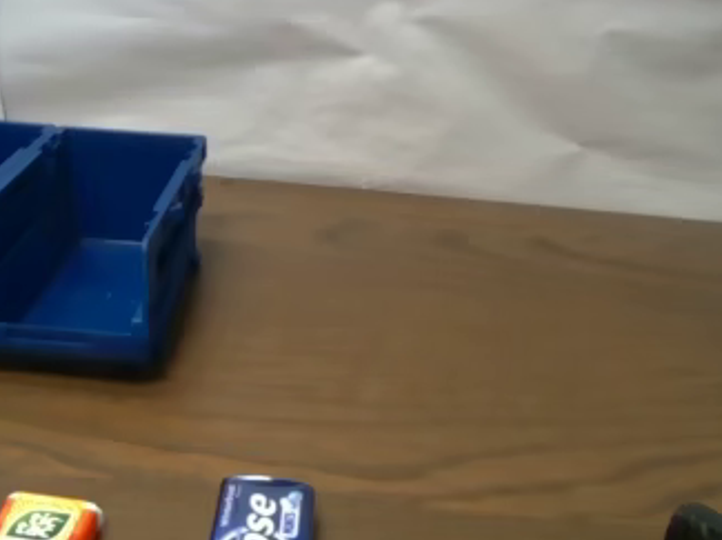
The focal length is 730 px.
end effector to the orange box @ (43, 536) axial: 12 cm
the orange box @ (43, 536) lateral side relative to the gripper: Left
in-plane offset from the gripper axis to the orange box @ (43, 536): Left by 11 cm, then down by 14 cm
